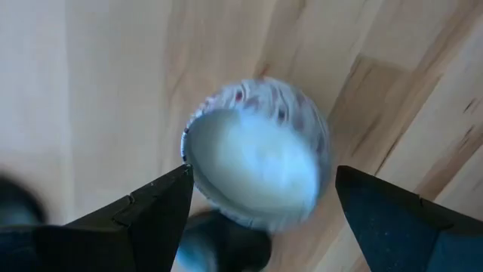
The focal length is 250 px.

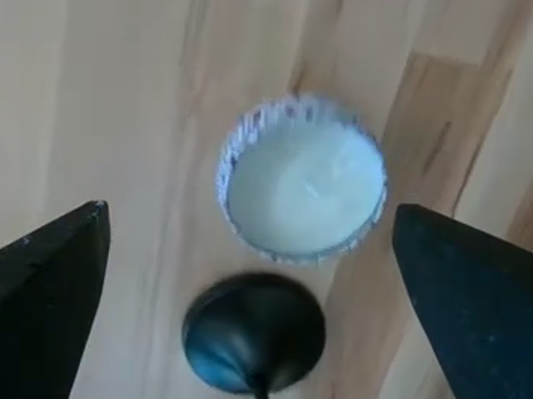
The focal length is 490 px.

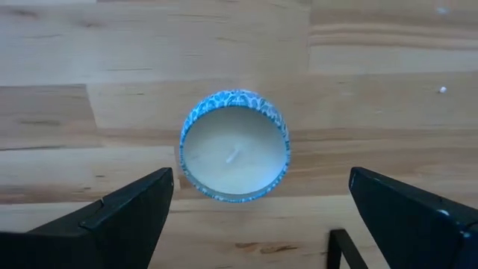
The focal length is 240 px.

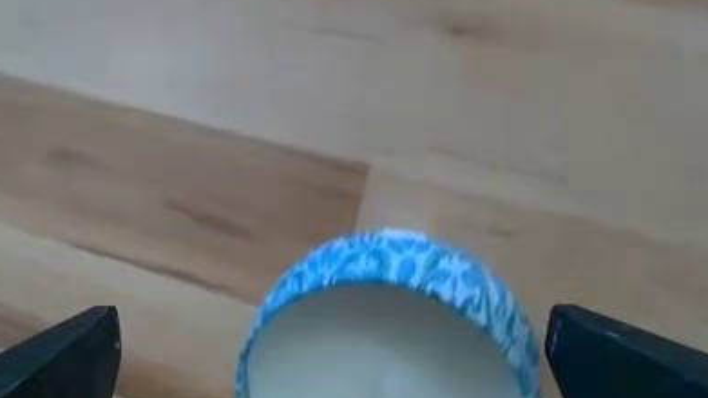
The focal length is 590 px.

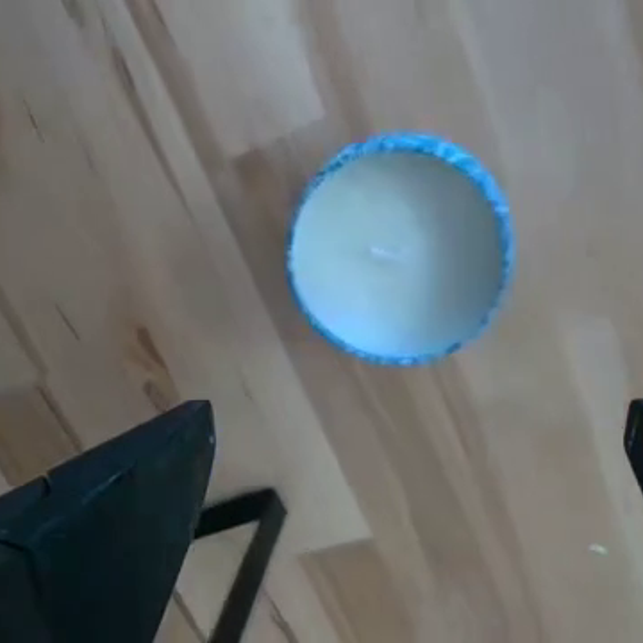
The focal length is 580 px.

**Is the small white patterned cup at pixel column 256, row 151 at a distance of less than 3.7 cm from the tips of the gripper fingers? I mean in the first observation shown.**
Yes.

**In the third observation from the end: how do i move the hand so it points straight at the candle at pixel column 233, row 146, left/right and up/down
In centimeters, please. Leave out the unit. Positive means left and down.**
[1.6, -0.1]

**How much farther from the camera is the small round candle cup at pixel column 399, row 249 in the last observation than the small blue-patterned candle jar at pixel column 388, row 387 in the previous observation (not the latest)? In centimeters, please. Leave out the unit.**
5.0

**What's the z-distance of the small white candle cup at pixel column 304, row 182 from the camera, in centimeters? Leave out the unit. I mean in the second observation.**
18.0

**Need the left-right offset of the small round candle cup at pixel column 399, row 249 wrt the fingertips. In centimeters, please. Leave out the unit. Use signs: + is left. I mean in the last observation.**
0.5

